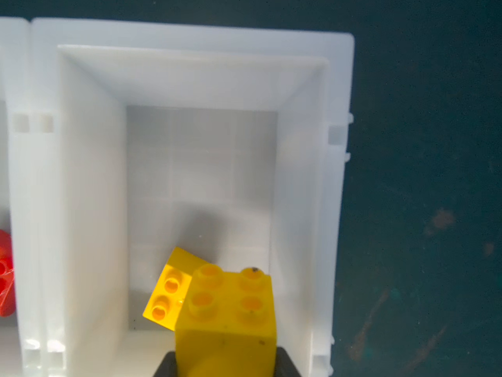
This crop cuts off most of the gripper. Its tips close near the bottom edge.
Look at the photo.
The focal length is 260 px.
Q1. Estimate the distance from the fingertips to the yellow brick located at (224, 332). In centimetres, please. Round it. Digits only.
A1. 2

